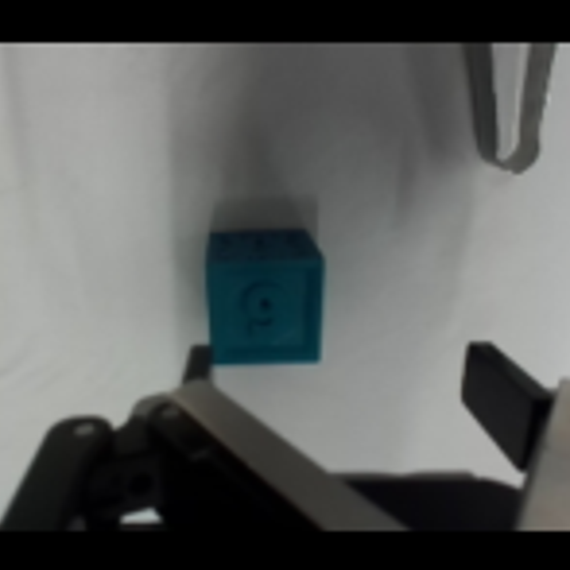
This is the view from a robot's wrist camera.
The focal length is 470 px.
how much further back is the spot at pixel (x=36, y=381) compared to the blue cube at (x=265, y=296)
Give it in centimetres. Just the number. 5.6
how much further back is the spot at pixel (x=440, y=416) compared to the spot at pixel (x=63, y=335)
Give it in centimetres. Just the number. 5.2
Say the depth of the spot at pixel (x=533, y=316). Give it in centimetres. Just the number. 30.3
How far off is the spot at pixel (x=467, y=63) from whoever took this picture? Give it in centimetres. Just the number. 24.7
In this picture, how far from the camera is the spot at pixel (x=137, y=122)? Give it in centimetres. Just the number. 23.7
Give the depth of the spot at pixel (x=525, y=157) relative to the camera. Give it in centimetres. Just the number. 25.8
